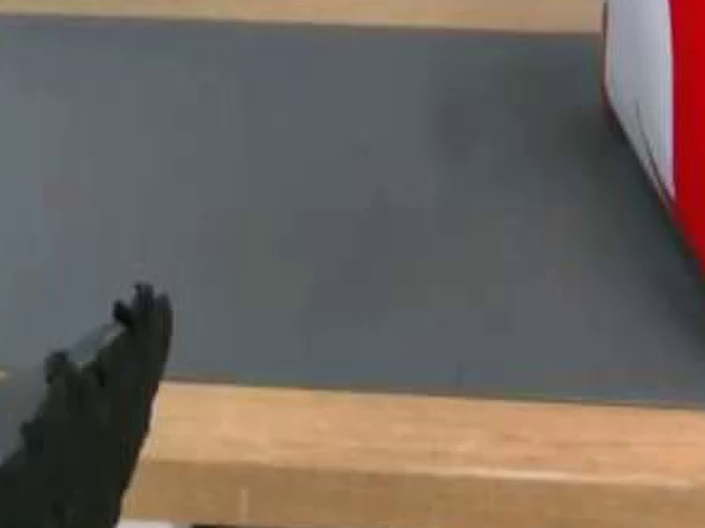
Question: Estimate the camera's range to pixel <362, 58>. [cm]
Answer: 57.3 centimeters

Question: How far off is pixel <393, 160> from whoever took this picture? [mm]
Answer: 432 millimeters

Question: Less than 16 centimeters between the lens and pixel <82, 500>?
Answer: yes

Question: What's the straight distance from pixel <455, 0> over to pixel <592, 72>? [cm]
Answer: 20.9 centimeters

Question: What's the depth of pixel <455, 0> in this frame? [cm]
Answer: 71.3 centimeters

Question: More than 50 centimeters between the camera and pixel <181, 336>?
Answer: no

